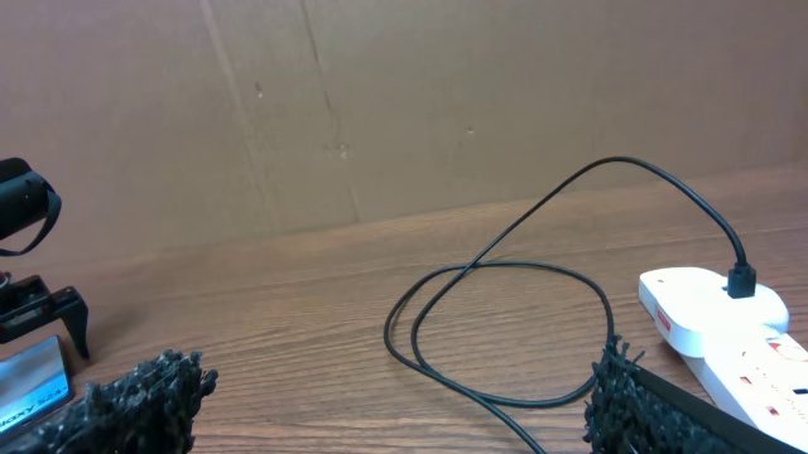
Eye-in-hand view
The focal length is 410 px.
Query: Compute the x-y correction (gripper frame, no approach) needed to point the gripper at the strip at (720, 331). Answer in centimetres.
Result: The gripper should go 20.7 centimetres right and 10.1 centimetres down.
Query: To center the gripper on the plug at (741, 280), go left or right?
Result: Pretty sure it's right.
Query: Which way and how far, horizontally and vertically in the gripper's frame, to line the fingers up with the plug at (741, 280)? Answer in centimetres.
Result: To line the gripper up with the plug at (741, 280) in its own frame, it should move 22.3 centimetres right and 7.2 centimetres down.
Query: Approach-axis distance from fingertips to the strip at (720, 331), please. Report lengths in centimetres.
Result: That'd be 14.1 centimetres.
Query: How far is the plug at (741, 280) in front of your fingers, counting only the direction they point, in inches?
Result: 6.2 inches forward.
